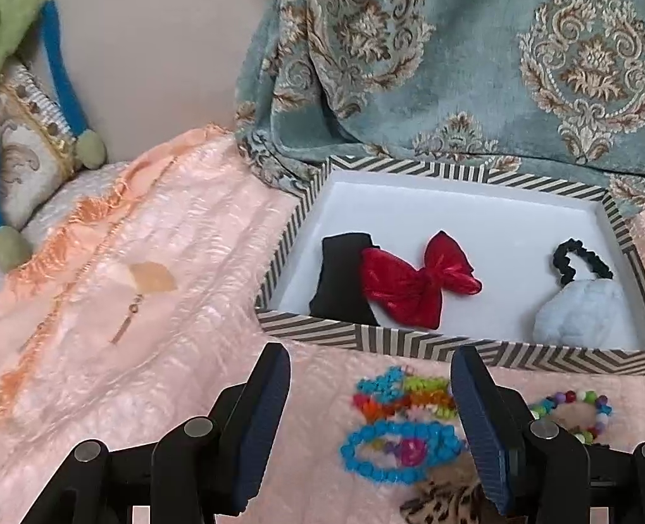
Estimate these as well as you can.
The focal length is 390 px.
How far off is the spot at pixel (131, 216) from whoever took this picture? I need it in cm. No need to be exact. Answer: 45 centimeters
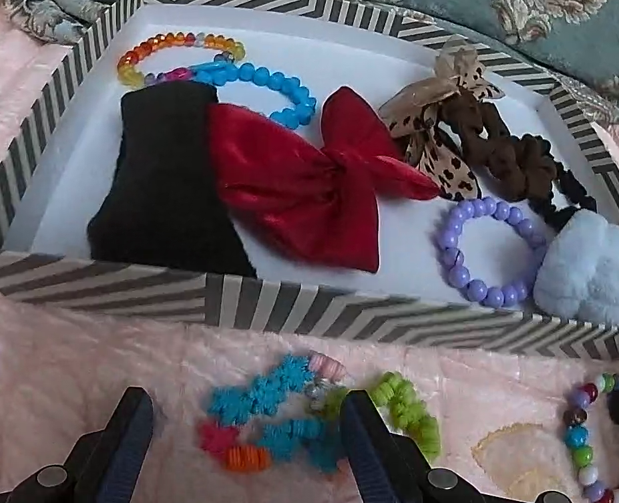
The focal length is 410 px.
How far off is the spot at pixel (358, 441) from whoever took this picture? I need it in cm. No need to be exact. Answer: 10 centimeters
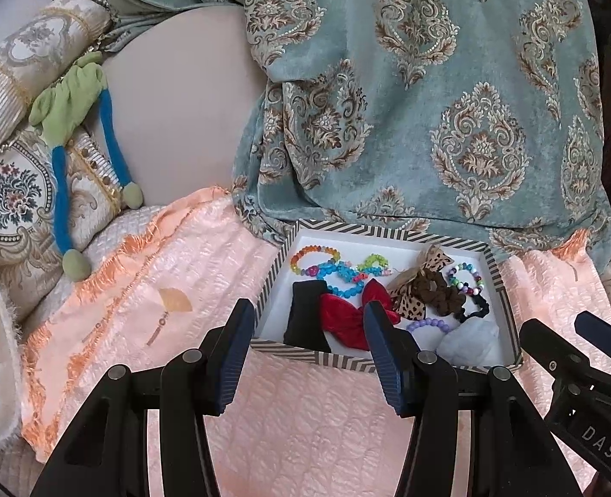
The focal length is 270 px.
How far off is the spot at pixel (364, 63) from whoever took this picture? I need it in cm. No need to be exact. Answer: 38 centimeters
